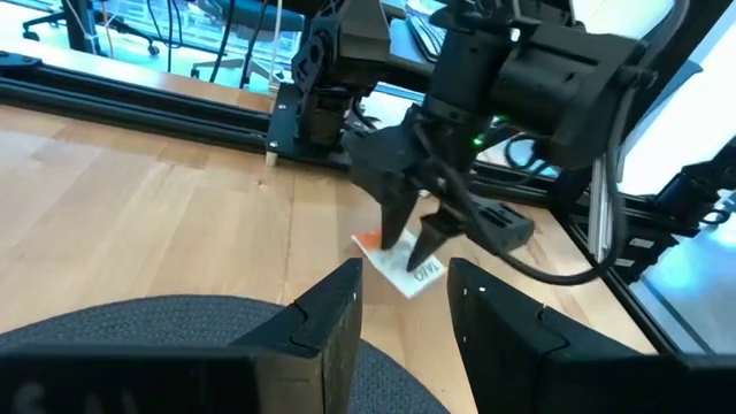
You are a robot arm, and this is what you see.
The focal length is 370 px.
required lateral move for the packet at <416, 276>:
Right.
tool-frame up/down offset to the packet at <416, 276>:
12.5 cm down.
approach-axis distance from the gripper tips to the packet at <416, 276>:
21.6 cm.
